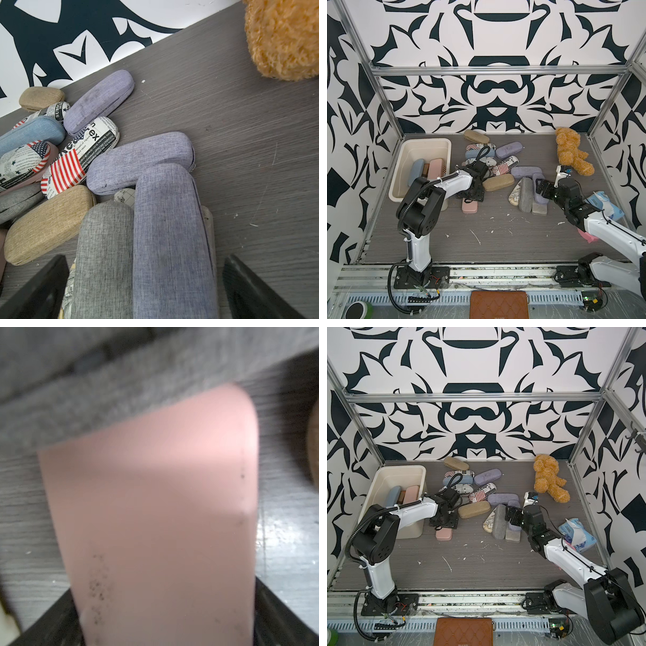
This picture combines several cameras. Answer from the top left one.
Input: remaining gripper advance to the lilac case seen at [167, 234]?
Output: The remaining forward travel before the fingers are even with the lilac case seen at [167, 234] is 4.5cm.
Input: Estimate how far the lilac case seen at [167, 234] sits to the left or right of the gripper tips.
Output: Centering the tool tip on the lilac case seen at [167, 234] calls for a sideways translation of 1.5cm right.
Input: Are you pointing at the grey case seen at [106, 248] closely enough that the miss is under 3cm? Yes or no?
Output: no
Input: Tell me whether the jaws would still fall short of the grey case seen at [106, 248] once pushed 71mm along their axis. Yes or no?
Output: no
